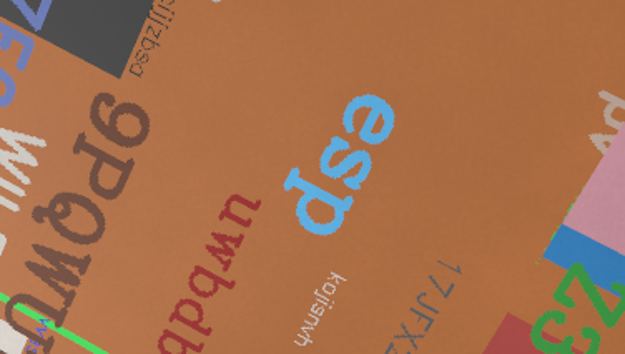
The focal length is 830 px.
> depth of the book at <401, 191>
~15.2 centimeters
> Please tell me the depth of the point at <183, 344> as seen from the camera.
~16.6 centimeters
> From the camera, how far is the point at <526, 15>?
~14.1 centimeters
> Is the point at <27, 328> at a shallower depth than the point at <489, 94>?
No
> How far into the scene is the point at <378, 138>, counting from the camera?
~15.0 centimeters
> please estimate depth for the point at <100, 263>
~16.5 centimeters
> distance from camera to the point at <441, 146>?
~14.9 centimeters
